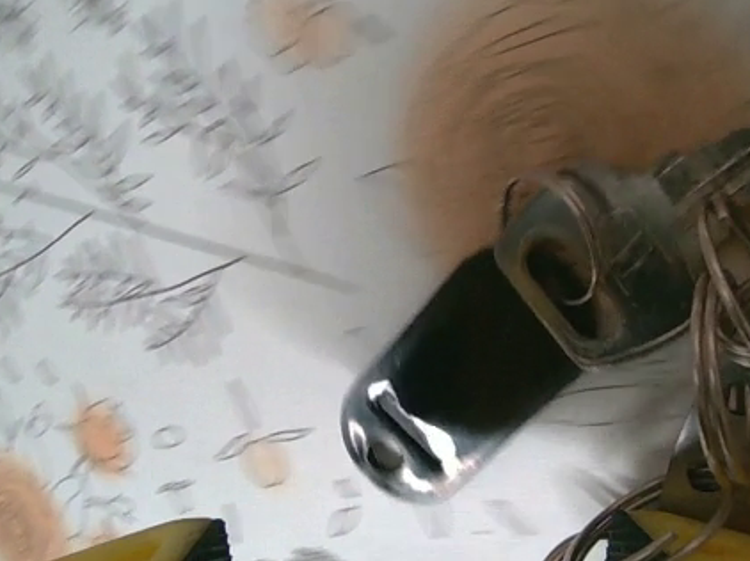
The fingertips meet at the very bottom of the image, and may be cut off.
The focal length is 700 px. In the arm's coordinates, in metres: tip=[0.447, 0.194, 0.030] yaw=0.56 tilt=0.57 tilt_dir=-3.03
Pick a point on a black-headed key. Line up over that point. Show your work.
Black-headed key: pixel (452, 373)
Spot straight below the gripper: (471, 495)
Gap right in the image ≈ -0.003 m
Gap up in the image ≈ 0.020 m
Image right, in the arm's axes = (cos(yaw), sin(yaw)) = (cos(0.56), sin(0.56)) = (0.847, 0.531)
Image up, in the arm's axes = (-sin(yaw), cos(yaw)) = (-0.531, 0.847)
Move = gap right · image right + gap up · image up = -0.003 · (0.847, 0.531) + 0.020 · (-0.531, 0.847) = (-0.013, 0.015) m
New position = tip + move = (0.447, 0.194) + (-0.013, 0.015) = (0.434, 0.209) m
Length of the move = √((-0.013)² + 0.015²) = 0.01985 m
Lined up before the move (within 0.02 m)? 0.01985 < 0.02, so yes
